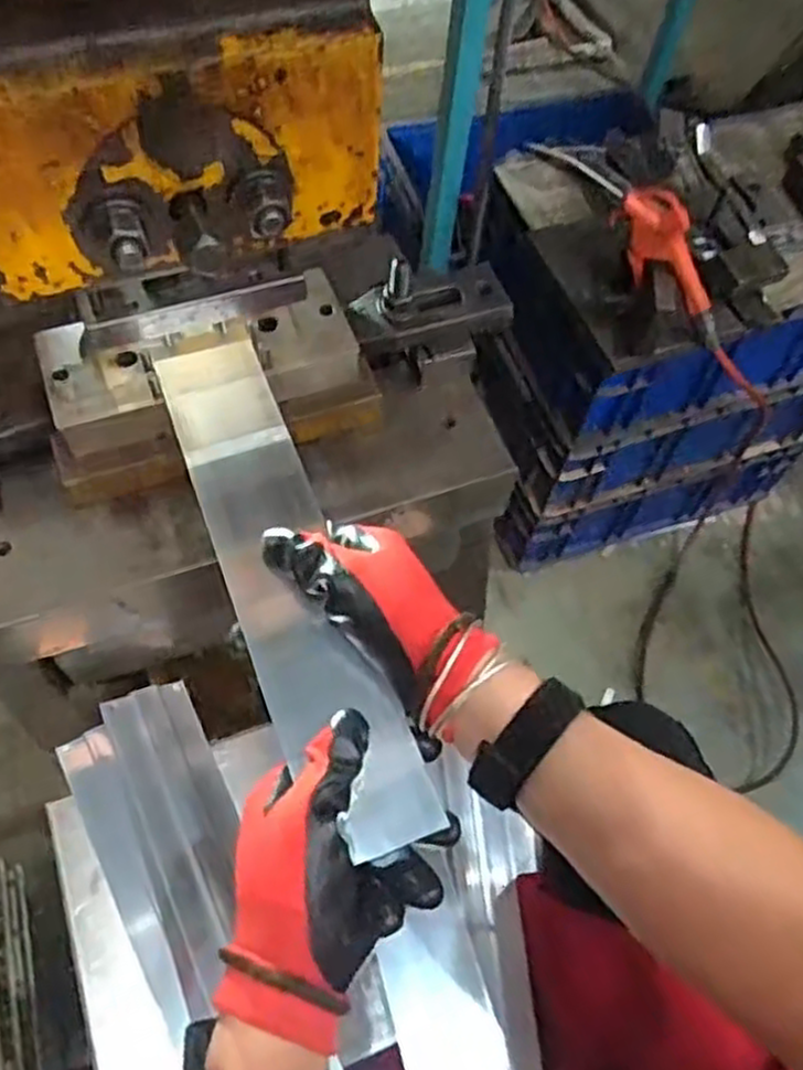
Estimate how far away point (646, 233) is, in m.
0.740
